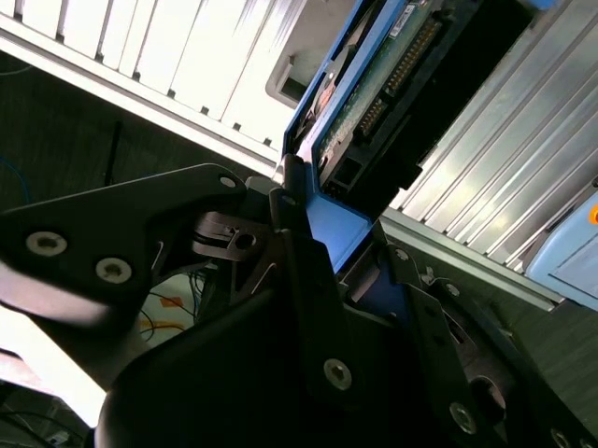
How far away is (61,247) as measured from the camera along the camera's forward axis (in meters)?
0.07

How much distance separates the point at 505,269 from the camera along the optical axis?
55.4 cm

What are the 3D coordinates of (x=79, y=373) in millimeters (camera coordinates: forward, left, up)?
(64, 38, -27)

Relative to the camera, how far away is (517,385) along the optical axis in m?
0.10

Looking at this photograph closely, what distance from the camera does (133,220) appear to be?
0.267 feet

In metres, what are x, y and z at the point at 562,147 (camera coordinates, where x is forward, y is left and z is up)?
(0.451, -0.325, 0.093)

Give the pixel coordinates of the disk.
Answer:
(388, 78)

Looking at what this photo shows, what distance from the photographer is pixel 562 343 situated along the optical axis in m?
1.88

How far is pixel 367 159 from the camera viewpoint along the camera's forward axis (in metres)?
0.13

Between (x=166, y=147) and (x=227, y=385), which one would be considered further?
(x=166, y=147)

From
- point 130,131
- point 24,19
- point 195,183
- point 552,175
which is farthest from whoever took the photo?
point 130,131

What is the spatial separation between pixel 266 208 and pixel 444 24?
75 mm

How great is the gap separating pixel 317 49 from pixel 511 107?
0.774 ft

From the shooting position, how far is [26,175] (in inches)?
53.58

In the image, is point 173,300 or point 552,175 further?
point 173,300

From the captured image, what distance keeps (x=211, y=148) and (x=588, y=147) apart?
462mm

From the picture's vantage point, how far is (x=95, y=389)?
2.48 inches

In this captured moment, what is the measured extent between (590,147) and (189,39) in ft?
1.61
